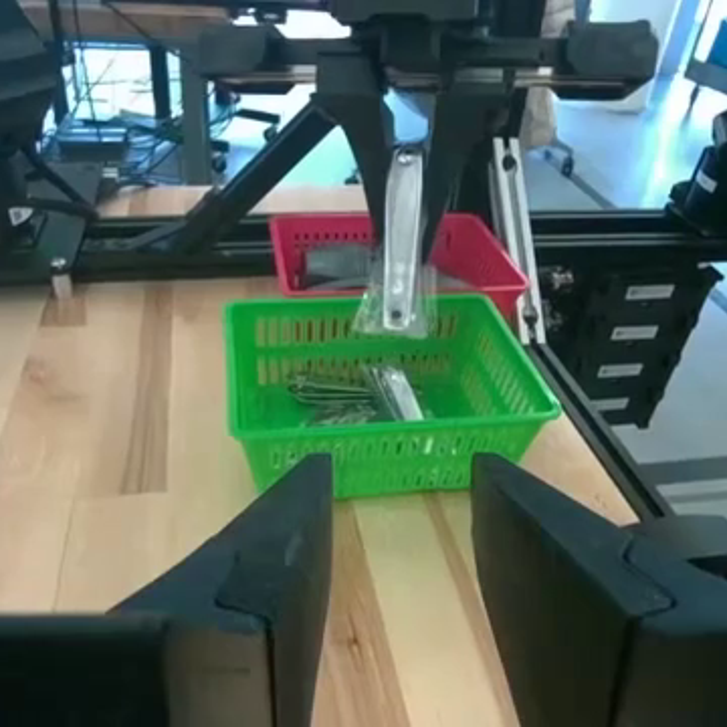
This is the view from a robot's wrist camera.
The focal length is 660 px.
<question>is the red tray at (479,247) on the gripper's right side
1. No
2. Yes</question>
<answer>2.</answer>
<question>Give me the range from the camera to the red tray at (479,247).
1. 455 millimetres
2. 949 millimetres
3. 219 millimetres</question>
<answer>1.</answer>
